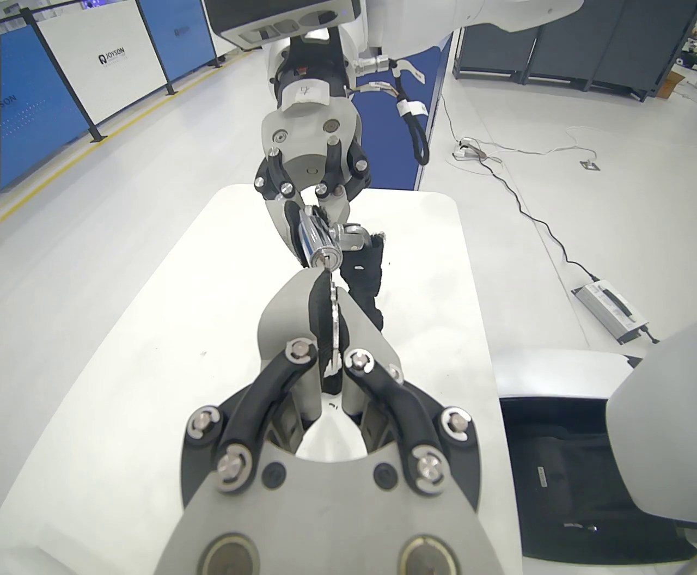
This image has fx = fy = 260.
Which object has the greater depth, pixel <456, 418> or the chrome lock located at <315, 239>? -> The chrome lock located at <315, 239>
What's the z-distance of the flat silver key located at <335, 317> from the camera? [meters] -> Roughly 0.109 m
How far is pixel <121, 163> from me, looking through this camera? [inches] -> Roughly 88.1 in
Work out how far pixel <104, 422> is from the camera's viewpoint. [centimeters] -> Roughly 33.1 cm
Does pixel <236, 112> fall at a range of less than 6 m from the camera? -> Yes
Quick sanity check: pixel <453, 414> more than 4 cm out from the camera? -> Yes
